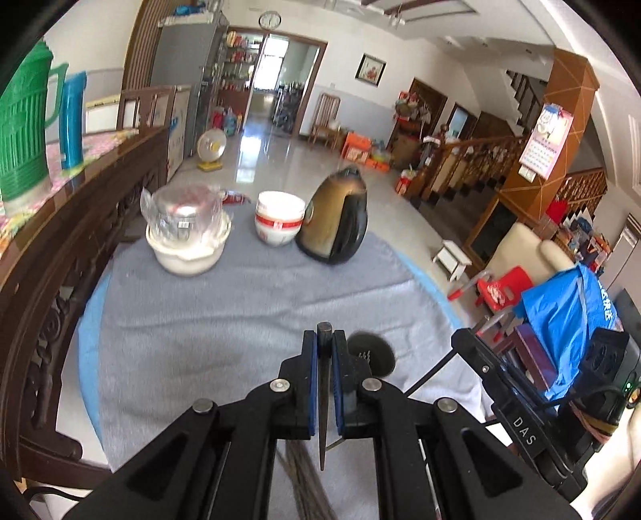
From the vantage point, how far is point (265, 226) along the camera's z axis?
54.8 cm

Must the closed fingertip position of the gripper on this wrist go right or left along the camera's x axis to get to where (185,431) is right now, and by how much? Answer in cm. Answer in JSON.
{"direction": "left", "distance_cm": 3.8}

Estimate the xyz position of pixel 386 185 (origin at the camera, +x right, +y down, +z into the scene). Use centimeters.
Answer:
(99.8, -134.6, 343.9)

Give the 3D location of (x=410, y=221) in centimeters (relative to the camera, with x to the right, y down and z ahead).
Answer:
(104.0, -61.1, 265.6)

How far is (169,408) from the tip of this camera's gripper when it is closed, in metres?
0.305

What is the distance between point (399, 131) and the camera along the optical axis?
4.317 m

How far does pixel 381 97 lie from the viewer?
12.323 ft

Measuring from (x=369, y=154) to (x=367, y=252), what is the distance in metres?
3.925

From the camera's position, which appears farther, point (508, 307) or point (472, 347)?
point (508, 307)

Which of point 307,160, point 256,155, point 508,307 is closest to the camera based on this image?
point 508,307

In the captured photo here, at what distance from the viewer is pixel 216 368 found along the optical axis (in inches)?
13.65

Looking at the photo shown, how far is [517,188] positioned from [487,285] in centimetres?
100.1

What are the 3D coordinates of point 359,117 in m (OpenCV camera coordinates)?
(0.773, -3.053, 4.020)

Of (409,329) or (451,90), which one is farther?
(451,90)

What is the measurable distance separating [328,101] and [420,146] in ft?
6.487

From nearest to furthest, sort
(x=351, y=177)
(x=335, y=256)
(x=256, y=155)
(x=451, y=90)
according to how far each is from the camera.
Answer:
1. (x=351, y=177)
2. (x=335, y=256)
3. (x=256, y=155)
4. (x=451, y=90)

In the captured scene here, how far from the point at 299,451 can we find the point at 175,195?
1.567 feet

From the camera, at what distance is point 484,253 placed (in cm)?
209.0

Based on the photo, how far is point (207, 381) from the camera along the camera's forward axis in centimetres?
32.5

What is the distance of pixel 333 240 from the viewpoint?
1.874 feet

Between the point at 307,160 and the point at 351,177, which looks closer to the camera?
the point at 351,177

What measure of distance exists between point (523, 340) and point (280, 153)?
3.500 metres

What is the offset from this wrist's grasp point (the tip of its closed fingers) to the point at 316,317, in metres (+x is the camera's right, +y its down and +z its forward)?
(-0.007, 0.050, 0.352)

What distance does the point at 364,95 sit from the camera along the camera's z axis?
369.8 centimetres

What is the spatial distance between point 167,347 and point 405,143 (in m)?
5.181

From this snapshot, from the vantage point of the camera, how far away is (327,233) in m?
0.565

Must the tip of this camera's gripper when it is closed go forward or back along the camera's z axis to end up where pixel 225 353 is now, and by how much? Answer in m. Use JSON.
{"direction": "forward", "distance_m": 0.241}
